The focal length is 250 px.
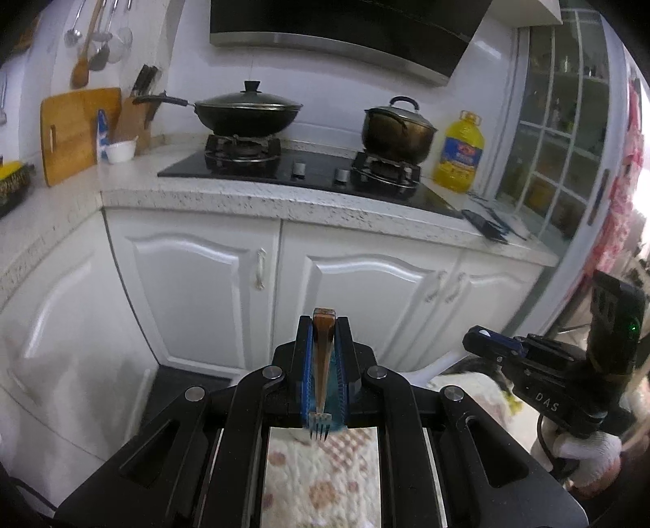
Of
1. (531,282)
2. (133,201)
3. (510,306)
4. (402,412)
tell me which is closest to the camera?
(402,412)

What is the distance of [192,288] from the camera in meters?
0.574

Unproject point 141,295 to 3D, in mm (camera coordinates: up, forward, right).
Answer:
(-88, 580, -518)

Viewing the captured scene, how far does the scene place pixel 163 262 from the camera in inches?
20.52

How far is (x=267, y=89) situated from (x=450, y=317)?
1.040 meters

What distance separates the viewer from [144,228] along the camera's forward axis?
0.462 m

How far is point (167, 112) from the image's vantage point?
752 millimetres

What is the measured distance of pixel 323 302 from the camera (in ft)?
2.042

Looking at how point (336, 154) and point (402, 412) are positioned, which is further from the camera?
point (336, 154)

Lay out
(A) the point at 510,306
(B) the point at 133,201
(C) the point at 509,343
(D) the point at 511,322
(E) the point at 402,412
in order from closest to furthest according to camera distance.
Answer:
(E) the point at 402,412 < (C) the point at 509,343 < (B) the point at 133,201 < (A) the point at 510,306 < (D) the point at 511,322

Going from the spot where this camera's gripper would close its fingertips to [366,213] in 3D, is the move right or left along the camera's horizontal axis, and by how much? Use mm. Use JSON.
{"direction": "right", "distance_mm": 85}

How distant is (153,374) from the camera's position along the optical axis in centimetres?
72.2

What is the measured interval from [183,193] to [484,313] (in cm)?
93.5

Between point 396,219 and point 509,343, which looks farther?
point 396,219

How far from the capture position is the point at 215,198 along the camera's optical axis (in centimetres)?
42.4

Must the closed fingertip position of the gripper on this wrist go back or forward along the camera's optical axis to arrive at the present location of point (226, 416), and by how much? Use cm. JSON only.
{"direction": "back", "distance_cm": 6.4}

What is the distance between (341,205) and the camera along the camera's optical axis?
461 mm

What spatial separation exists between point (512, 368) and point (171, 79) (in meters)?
1.250

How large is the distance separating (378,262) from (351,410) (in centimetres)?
51.6

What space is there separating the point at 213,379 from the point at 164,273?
507mm

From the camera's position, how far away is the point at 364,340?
28.70 inches

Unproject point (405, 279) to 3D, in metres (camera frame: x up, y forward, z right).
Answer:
(-0.035, 0.598, 0.208)

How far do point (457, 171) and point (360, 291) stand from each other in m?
0.668

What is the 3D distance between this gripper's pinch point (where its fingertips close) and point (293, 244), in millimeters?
403

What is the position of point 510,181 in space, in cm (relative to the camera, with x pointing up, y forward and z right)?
(38.6, 86.6, 87.2)

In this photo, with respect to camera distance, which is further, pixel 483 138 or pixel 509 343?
pixel 483 138

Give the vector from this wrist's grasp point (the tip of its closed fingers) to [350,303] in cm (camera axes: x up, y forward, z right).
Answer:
(-6.2, 50.0, 7.4)
